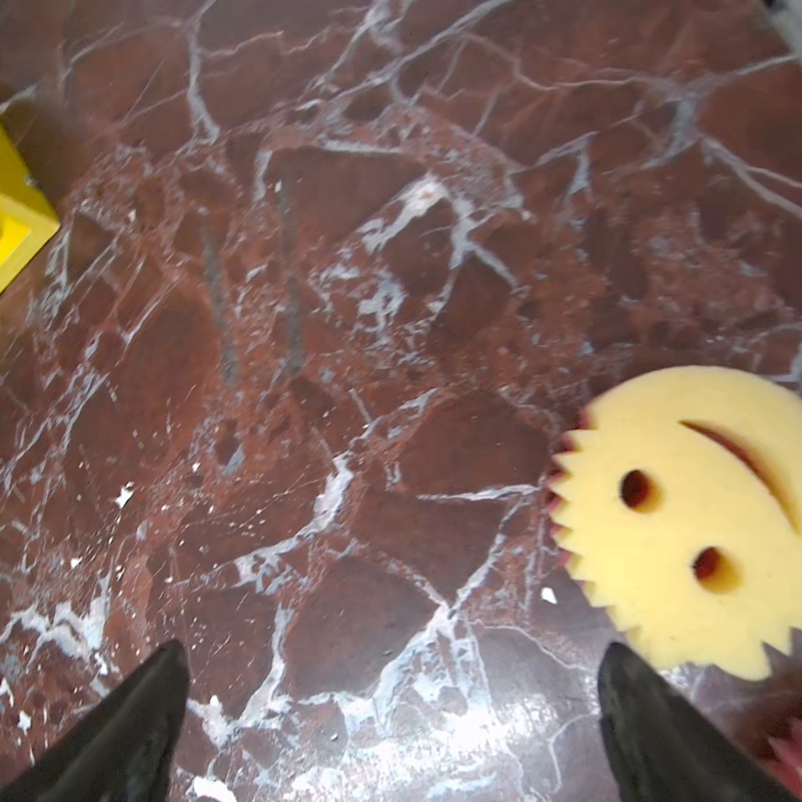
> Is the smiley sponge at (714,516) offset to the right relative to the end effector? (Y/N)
Y
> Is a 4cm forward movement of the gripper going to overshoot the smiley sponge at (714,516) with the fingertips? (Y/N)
N
